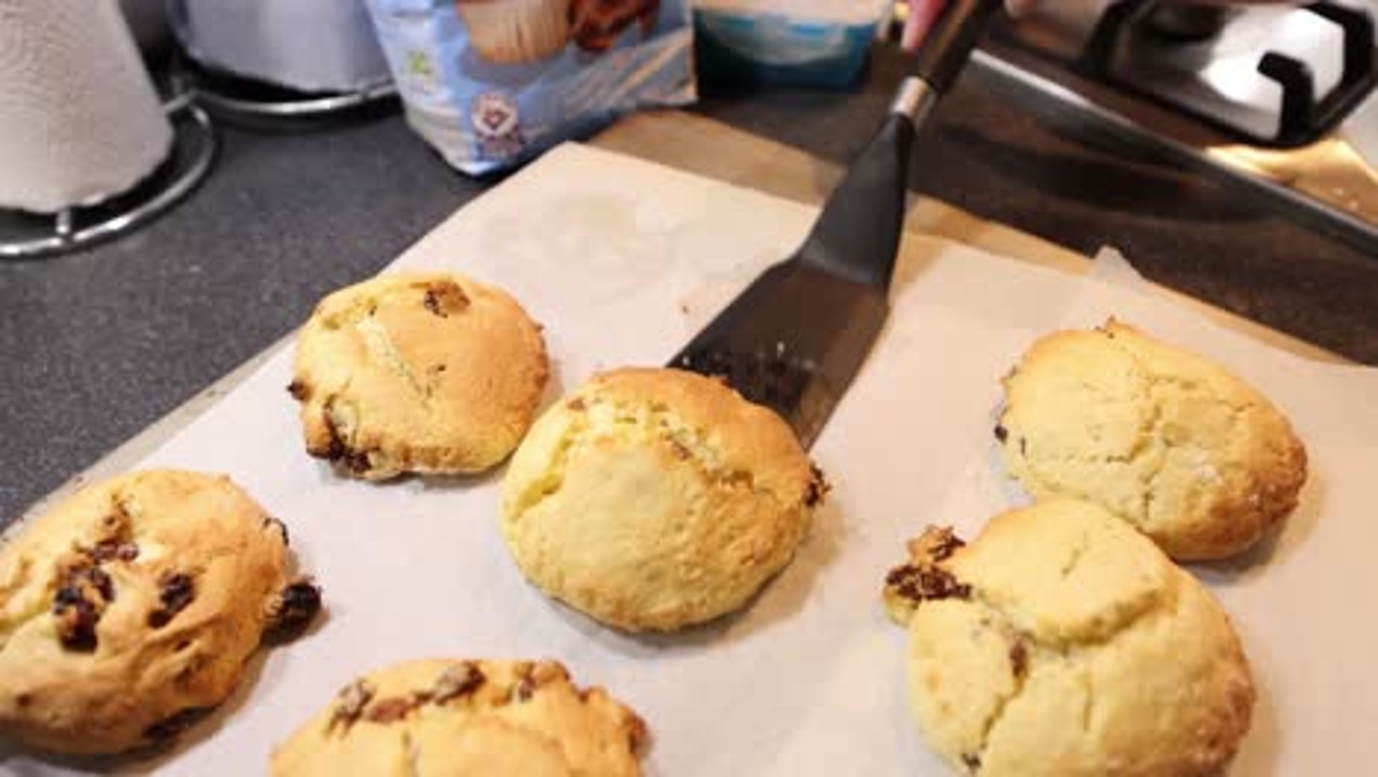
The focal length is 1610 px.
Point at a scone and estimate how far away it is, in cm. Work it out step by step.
Pixel: (658, 498)
Opposite edges: (504, 513), (822, 484)
Span in pixels = √((822 - 504)² + (513 - 484)²) = 319 px
Real span ≈ 8.2 cm
Distance from the camera = focal length · real span / span in pixels = 1610 · 8.2 / 319 = 41.4 cm
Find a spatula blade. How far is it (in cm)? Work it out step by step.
Pixel: (790, 342)
Opposite edges: (672, 366), (887, 310)
Span in pixels = √((887 - 672)² + (366 - 310)²) = 222 px
Real span ≈ 6.5 cm
Distance from the camera = focal length · real span / span in pixels = 1610 · 6.5 / 222 = 47.1 cm
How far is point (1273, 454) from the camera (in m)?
0.429
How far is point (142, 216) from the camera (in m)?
0.553
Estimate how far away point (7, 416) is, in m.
0.477
